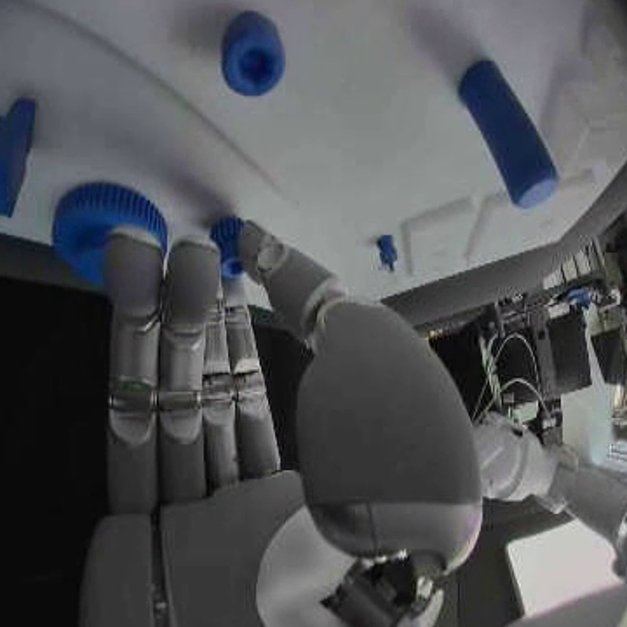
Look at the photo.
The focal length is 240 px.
Q1. From where this photo was taken, how far away is the spot at pixel (384,298)? [mm]
A1. About 324mm from the camera.

Q2. From where this photo was taken, how far away is the spot at pixel (223,202)? [mm]
A2. About 108mm from the camera.

Q3. From where this photo was taken, how far away is the spot at pixel (375,98)? [mm]
A3. About 71mm from the camera.

Q4. From where this photo was taken, how far away is the spot at pixel (298,129)? [mm]
A4. About 75mm from the camera.

